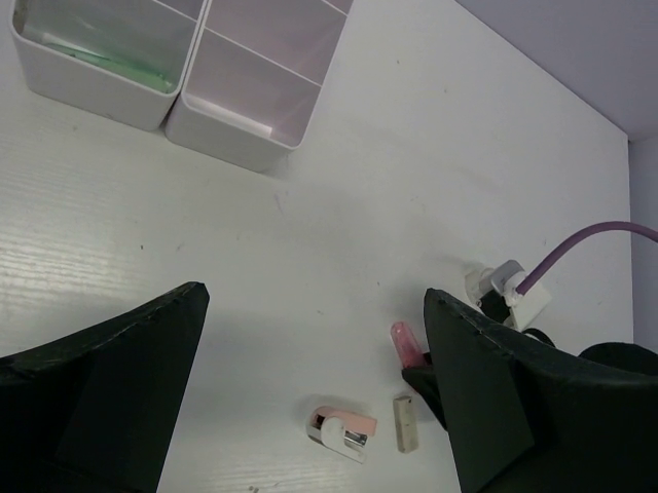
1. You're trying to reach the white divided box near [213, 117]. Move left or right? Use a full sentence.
With respect to the fingers, the white divided box near [213, 117] is located on the left.
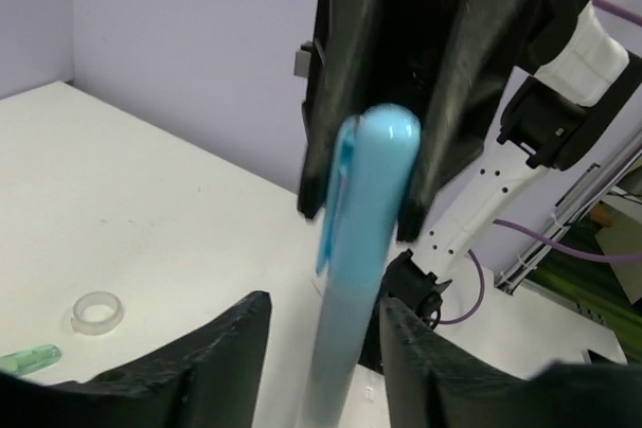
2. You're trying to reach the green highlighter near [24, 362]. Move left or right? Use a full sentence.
With respect to the fingers, the green highlighter near [24, 362] is located on the left.
